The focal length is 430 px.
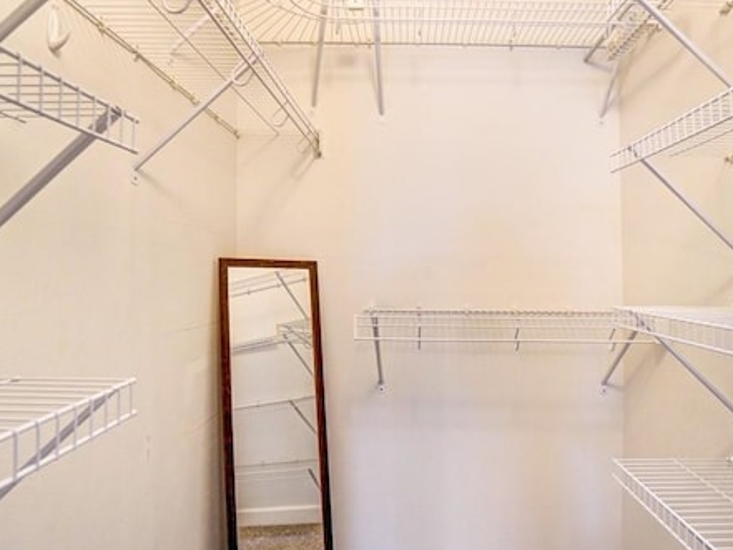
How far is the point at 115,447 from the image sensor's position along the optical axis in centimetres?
117

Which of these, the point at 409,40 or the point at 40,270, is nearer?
the point at 40,270

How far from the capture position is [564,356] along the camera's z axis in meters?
1.75

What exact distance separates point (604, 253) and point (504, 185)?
518 mm

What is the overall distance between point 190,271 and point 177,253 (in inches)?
4.1

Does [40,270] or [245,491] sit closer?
[40,270]

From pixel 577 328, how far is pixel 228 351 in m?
1.41

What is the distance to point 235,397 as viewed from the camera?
1715mm

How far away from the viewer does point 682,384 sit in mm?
1344

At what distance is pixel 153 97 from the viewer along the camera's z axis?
1.35 metres

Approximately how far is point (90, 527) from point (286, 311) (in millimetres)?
915

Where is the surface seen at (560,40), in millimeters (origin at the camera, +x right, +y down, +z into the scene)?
(820, -979, 1745)

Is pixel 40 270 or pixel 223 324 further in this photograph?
pixel 223 324

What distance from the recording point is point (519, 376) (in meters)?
1.78

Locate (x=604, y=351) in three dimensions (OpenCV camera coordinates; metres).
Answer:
(1.02, 0.33, 1.73)

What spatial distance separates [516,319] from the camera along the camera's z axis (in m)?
1.77

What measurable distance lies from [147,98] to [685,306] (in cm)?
177

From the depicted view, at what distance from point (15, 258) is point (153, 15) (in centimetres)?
77

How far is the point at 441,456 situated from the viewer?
1806 millimetres

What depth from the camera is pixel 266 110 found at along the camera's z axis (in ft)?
6.17

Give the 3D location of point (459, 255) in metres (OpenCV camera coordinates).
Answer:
(0.41, -0.08, 1.81)
